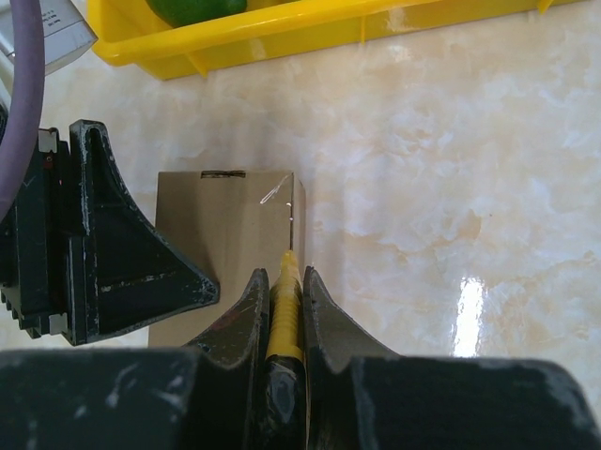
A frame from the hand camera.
Depth to pixel (531, 142), please. [m]

It's roughly 0.258m from the lens.

Is pixel (353, 251) more distant from the camera than 0.1m?

yes

Range to pixel (404, 118) in m?

That's 0.273m.

Which has the lower depth value, pixel (376, 129) or pixel (194, 401)?

Pixel (194, 401), I think.

Work out how much farther pixel (136, 151) lies from the camera than pixel (527, 323) does. [m]

Roughly 0.058m.

how far pixel (194, 401) from pixel (353, 251)
[m]

Close to 0.236m.

